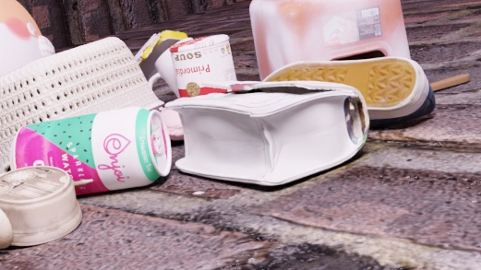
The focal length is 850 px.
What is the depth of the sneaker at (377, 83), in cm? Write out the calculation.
Opposite edges: (263, 80), (422, 69)
Actual size parallel to the image plane ≈ 18.9 cm
Apparent size = √((422 - 263)² + (80 - 69)²) = 159 px
Distance from the camera = focal length · actual size / apparent size = 850 · 18.9 / 159 = 101.0 cm
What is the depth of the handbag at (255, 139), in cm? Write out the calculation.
Opposite edges: (166, 107), (367, 108)
Actual size parallel to the image plane ≈ 21.6 cm
Apparent size = √((367 - 166)² + (108 - 107)²) = 201 px
Distance from the camera = focal length · actual size / apparent size = 850 · 21.6 / 201 = 91.3 cm
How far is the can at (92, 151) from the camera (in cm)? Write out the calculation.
Opposite edges: (15, 165), (170, 141)
Actual size parallel to the image plane ≈ 17.6 cm
Apparent size = √((170 - 15)² + (165 - 141)²) = 157 px
Distance from the camera = focal length · actual size / apparent size = 850 · 17.6 / 157 = 95.3 cm
